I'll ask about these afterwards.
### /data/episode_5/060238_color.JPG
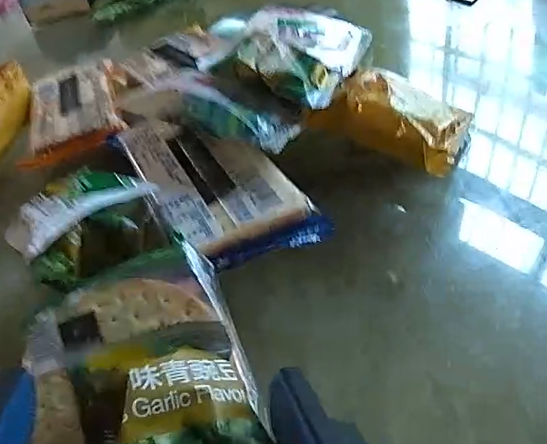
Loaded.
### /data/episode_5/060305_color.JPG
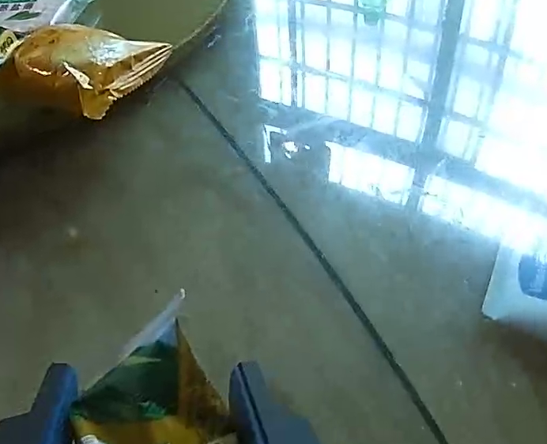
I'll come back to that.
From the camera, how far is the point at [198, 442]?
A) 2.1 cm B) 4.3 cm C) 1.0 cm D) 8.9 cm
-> D
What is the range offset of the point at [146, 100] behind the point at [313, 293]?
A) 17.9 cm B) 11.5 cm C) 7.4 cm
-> C
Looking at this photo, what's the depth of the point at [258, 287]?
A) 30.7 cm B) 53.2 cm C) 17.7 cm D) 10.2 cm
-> C
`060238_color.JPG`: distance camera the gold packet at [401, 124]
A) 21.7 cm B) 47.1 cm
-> A
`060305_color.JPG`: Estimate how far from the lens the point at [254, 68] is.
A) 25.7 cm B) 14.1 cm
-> A
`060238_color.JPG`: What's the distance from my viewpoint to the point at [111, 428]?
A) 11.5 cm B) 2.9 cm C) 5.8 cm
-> A
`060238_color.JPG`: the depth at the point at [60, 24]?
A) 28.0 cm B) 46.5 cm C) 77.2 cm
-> B
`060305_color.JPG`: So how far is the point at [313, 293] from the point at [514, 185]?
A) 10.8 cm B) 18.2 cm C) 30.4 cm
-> A
